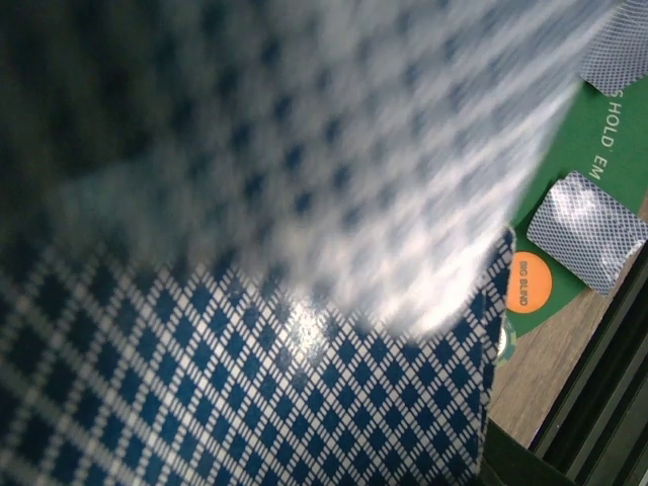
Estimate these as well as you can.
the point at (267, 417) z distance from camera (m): 0.053
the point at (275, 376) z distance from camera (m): 0.053
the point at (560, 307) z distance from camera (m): 0.317
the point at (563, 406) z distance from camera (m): 0.319
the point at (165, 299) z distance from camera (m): 0.049
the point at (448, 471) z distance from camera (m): 0.055
